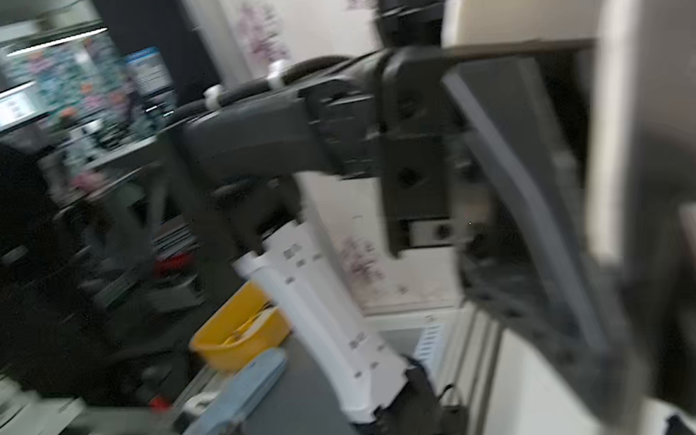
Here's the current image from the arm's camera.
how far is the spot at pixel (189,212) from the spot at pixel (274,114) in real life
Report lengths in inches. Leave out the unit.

5.8

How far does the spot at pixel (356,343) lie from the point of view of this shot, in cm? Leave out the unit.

48.3

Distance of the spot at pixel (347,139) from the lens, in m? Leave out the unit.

0.287

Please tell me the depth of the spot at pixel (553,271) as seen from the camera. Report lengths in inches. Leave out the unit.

3.5

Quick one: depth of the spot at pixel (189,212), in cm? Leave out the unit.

43.4

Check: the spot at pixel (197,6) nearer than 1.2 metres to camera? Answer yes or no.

yes

